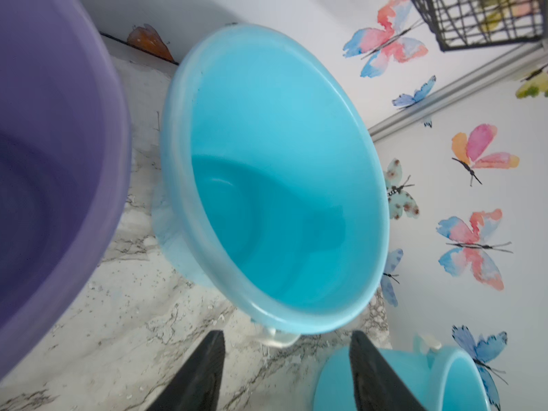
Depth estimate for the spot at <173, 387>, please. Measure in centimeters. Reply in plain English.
The spot at <173, 387> is at a depth of 6.7 cm.
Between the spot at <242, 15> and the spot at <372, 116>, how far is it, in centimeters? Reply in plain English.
The Euclidean distance from the spot at <372, 116> to the spot at <242, 15> measures 37.0 cm.
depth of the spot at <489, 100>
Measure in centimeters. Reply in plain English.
From where the picture was taken, the spot at <489, 100> is about 44.0 cm away.
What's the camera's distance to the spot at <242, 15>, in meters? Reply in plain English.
The spot at <242, 15> is at a depth of 0.290 m.
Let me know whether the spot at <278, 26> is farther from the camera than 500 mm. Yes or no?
No.
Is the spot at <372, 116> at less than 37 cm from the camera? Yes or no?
No.
